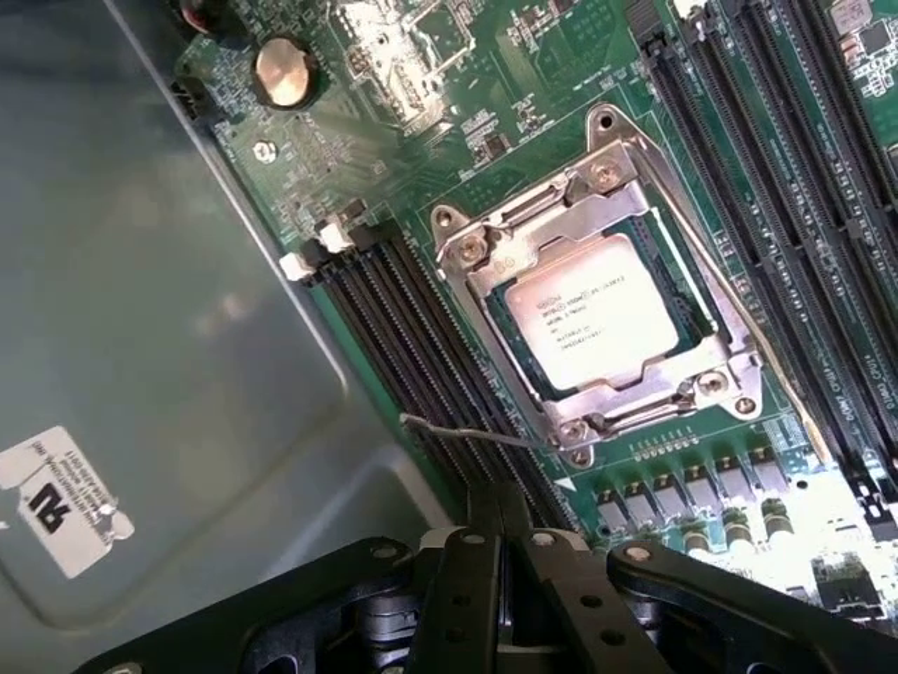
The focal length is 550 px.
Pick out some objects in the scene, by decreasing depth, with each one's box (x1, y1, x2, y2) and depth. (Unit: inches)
1. black memory slot: [314, 227, 574, 528], 7.7 in
2. green motherboard: [173, 0, 898, 621], 7.0 in
3. silver CPU processor: [431, 104, 762, 451], 6.6 in
4. metal CPU socket: [505, 234, 679, 390], 6.5 in
5. black memory slot: [634, 24, 866, 475], 5.4 in
6. black memory slot: [689, 35, 887, 451], 5.3 in
7. black memory slot: [695, 4, 898, 484], 5.1 in

